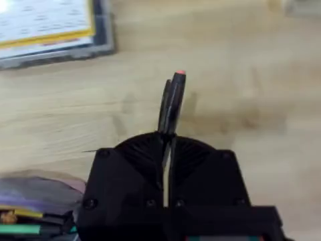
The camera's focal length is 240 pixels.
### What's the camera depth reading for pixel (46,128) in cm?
Pixel (46,128) has a depth from the camera of 35.8 centimetres.

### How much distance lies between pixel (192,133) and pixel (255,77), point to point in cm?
The real-world distance between pixel (192,133) and pixel (255,77) is approximately 12.0 centimetres.

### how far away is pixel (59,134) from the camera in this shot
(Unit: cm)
As far as I can tell, pixel (59,134) is 35.6 centimetres from the camera.

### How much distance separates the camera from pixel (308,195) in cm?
The camera is separated from pixel (308,195) by 32.6 centimetres.

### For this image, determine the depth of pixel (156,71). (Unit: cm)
In camera coordinates, pixel (156,71) has a depth of 35.8 centimetres.

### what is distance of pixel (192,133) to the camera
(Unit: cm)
The picture puts pixel (192,133) at a depth of 34.4 centimetres.

